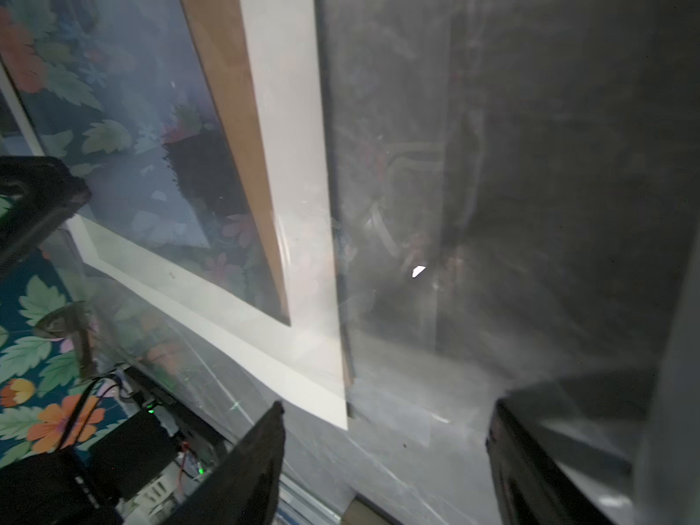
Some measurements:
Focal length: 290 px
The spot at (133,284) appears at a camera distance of twenty-five centimetres.
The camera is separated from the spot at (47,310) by fifty-three centimetres.
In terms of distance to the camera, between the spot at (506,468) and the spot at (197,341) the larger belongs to the spot at (197,341).
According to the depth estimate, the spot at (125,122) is fifteen centimetres from the camera.
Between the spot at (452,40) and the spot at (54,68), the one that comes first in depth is the spot at (452,40).
